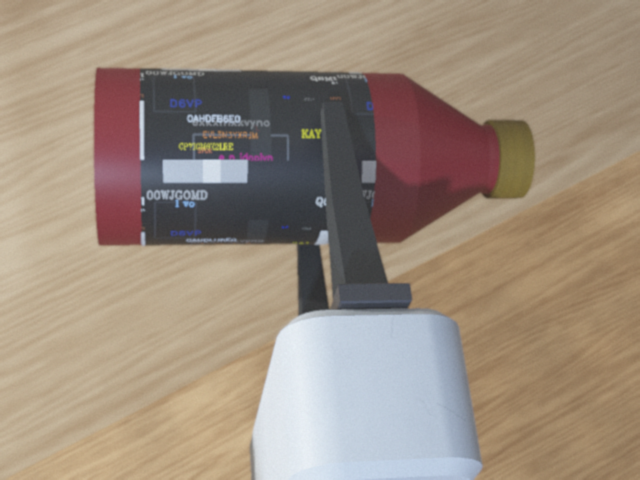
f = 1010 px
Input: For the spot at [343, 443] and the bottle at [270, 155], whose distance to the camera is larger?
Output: the bottle at [270, 155]
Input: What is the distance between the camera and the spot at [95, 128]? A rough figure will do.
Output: 33 centimetres
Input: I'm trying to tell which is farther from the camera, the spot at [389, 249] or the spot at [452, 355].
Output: the spot at [389, 249]
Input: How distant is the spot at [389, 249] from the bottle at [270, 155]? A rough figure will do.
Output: 129 centimetres
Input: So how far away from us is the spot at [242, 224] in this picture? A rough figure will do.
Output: 35 centimetres
